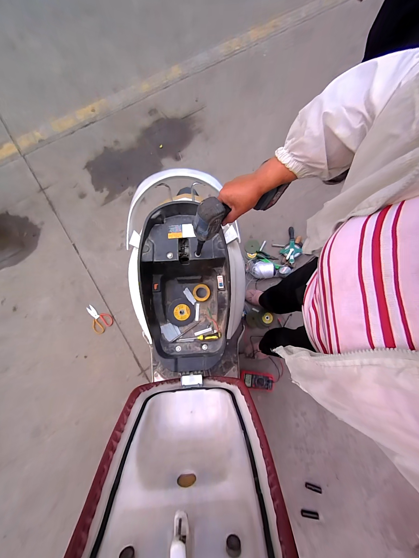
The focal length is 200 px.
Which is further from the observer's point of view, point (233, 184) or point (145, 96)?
point (145, 96)

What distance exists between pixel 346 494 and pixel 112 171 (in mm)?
2434

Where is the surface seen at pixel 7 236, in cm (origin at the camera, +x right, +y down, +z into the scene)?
(-150.1, -31.3, 151.5)

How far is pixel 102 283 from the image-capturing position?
136.9 cm

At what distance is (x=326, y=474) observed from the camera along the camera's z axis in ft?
3.484

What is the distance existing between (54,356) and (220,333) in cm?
114.2

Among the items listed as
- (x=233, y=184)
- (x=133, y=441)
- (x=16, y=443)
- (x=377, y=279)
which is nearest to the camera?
(x=377, y=279)

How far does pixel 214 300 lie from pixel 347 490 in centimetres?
123.6

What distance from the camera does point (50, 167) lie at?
5.217 feet

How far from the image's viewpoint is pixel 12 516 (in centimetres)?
106.5

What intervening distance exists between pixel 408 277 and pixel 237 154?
1681 mm

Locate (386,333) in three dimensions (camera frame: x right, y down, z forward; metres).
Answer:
(0.169, 0.052, 0.195)

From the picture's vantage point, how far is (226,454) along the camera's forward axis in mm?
471

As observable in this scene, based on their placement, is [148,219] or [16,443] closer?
[148,219]

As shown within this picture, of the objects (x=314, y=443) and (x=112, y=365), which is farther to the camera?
(x=112, y=365)

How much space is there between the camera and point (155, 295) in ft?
2.468

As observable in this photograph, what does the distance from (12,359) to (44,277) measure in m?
0.535

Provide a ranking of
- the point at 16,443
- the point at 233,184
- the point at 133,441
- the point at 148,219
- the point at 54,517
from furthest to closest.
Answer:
1. the point at 16,443
2. the point at 54,517
3. the point at 148,219
4. the point at 133,441
5. the point at 233,184

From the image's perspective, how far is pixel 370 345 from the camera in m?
0.204

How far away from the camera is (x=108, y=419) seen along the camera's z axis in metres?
1.135

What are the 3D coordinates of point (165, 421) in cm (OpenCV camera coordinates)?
(-13.0, 41.8, 59.9)

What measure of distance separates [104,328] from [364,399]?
1363 mm

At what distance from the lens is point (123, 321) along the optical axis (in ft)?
4.202
